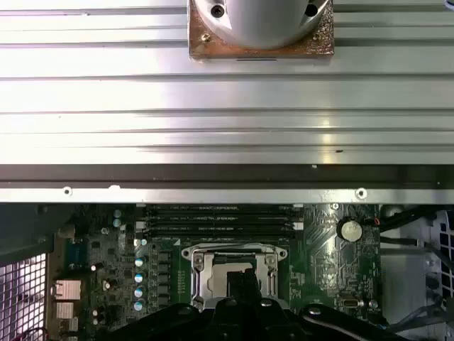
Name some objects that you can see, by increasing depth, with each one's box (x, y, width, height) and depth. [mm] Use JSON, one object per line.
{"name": "silver coin cell battery", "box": [337, 220, 26, 22], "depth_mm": 286}
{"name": "green computer motherboard", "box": [64, 204, 317, 136], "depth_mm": 290}

